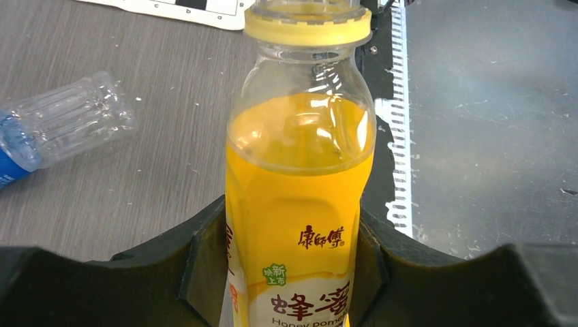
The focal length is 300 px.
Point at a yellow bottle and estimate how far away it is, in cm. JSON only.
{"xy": [302, 126], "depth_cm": 7.3}
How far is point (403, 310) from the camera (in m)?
0.063
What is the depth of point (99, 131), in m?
0.264
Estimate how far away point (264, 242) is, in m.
0.087
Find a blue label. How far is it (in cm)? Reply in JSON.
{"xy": [13, 173], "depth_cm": 24.4}
